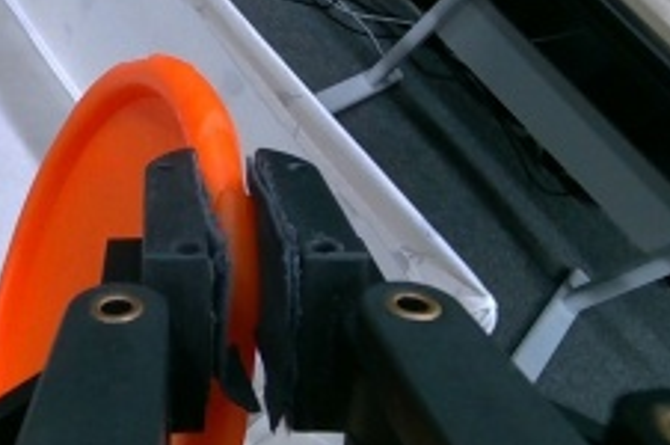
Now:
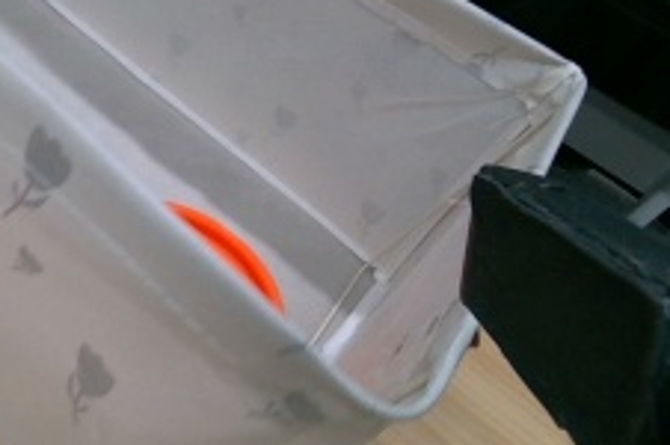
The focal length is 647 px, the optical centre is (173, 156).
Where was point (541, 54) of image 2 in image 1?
[462, 275]
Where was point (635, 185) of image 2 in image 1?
[640, 244]
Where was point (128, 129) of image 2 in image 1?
hidden
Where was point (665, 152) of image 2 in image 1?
out of view
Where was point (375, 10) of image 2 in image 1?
[321, 166]
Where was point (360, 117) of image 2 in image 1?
hidden
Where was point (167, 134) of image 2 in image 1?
hidden
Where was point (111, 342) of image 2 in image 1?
out of view
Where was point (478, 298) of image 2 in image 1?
on the gripper
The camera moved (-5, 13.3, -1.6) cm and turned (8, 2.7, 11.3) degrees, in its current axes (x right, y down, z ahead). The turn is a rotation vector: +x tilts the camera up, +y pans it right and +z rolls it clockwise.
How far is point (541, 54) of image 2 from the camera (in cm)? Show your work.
Match in image 1: (462, 275)
Lens distortion: small
Corrected for the turn = (462, 275) rotated by (-8, -2.7, -11.3) degrees = (461, 310)
Parallax in y = 310 − 54 = 256 px
Pixels from centre = 310 − 156 = 154 px
Depth = (focal length × move down − pixels from centre × move ahead) / parallax = (647 × 13.3 − 154 × (-1.6)) / 256 = (8605.1 − (-246.4)) / 256 = 8851.5 / 256 = 34.6 cm
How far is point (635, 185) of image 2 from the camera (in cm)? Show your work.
Match in image 1: (640, 244)
Lens distortion: small
Corrected for the turn = (640, 244) rotated by (-8, -2.7, -11.3) degrees = (620, 243)
Parallax in y = 243 − 185 = 58 px
Pixels from centre = 243 − 156 = 87 px
Depth = (focal length × move down − pixels from centre × move ahead) / parallax = (647 × 13.3 − 87 × (-1.6)) / 58 = (8605.1 − (-139.2)) / 58 = 8744.3 / 58 = 150.8 cm
